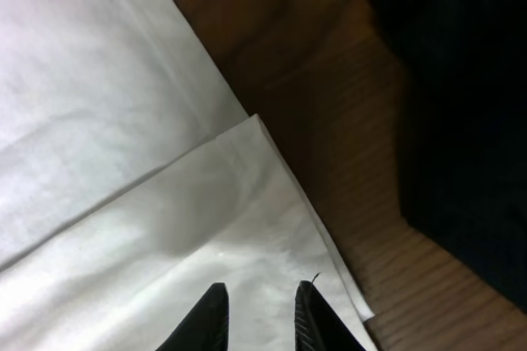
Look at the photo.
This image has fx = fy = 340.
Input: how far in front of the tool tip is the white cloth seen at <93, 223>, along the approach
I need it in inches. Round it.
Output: It's 2 in.
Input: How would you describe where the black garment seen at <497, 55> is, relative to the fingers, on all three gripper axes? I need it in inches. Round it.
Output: Roughly 3 in right, 3 in up and 2 in forward.
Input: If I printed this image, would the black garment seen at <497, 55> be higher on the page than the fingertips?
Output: Yes.
